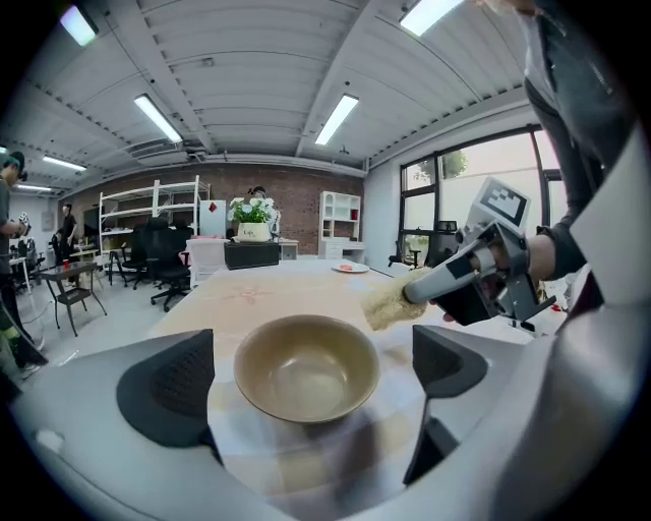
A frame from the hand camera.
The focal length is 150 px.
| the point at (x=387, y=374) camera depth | 14cm |
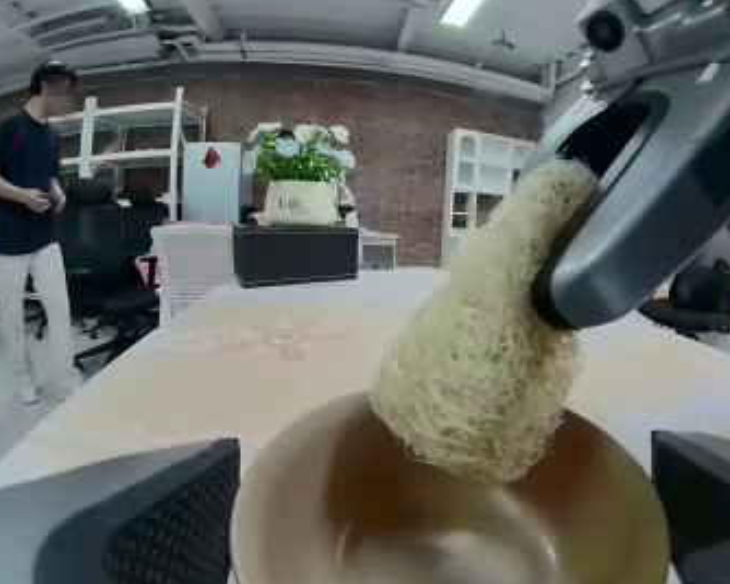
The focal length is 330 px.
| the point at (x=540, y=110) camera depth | 340cm |
